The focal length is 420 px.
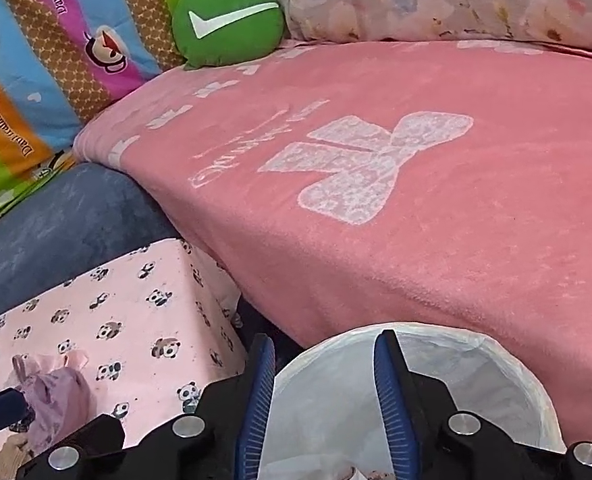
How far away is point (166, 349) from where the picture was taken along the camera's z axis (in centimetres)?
42.0

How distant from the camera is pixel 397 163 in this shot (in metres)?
0.498

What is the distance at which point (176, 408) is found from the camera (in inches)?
14.07

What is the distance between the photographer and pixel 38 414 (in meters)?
0.324

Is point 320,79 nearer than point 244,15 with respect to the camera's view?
Yes

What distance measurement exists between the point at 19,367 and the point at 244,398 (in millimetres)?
437

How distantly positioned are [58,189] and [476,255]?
1016 millimetres

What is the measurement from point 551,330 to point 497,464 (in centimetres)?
26.5

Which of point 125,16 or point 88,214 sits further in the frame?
point 125,16

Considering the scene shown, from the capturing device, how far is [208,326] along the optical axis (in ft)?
1.577

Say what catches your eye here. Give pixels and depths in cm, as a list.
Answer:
- round plastic-lined bin [530,400]: 25.9 cm

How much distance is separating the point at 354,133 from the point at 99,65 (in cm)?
86.0

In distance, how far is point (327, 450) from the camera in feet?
1.324

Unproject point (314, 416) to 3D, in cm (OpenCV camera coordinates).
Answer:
(1.6, 16.9, 37.5)

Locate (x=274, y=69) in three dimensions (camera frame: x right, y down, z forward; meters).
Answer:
(-0.058, -0.424, 0.984)

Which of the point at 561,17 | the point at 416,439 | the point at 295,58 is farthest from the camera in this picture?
the point at 295,58

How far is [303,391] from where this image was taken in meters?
0.353

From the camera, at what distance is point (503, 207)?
38.5 cm
